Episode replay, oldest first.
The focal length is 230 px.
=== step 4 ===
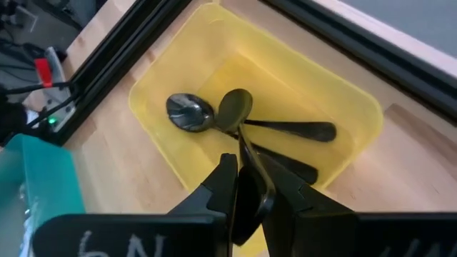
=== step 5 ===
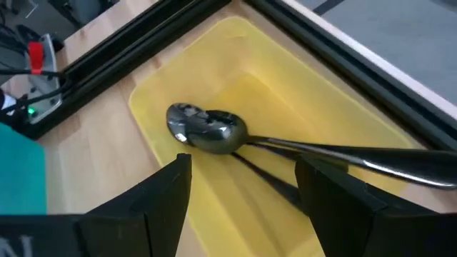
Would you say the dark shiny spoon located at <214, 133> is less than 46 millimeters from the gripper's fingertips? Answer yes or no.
no
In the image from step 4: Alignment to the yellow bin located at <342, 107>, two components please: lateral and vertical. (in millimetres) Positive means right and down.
(83, -4)
